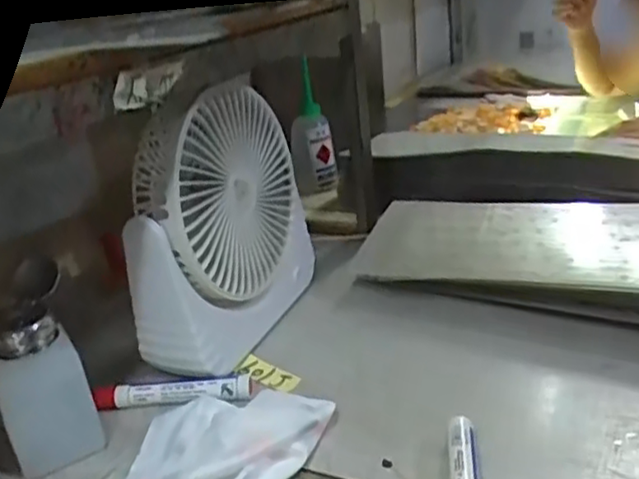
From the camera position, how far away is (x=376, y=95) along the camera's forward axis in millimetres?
1263

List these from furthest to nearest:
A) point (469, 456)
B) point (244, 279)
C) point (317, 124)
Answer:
point (317, 124)
point (244, 279)
point (469, 456)

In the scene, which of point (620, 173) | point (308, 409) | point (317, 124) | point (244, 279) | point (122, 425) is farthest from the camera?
point (317, 124)

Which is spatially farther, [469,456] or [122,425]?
[122,425]

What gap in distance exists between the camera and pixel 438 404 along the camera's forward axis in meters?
0.439

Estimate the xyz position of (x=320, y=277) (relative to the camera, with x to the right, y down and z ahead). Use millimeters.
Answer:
(1, 36, 615)

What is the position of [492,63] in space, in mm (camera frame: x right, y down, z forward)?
(373, -380, 1418)

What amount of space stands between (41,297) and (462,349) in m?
0.300

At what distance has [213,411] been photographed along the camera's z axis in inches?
17.24

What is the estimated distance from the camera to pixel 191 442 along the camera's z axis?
413 millimetres

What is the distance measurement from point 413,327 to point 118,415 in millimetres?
239

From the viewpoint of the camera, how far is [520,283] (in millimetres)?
504

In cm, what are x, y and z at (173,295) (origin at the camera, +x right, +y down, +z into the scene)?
(-10.1, 3.9, 45.5)

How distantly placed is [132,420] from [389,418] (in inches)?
7.16

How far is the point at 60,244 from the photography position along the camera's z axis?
705 mm

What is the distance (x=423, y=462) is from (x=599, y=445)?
0.104 metres

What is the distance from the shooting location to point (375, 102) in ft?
4.170

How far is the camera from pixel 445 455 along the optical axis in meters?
0.389

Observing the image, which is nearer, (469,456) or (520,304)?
(469,456)

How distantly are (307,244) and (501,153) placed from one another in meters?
0.243

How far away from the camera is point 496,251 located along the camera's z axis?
0.538 m

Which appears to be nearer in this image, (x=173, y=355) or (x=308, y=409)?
(x=308, y=409)

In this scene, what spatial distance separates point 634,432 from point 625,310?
0.343ft
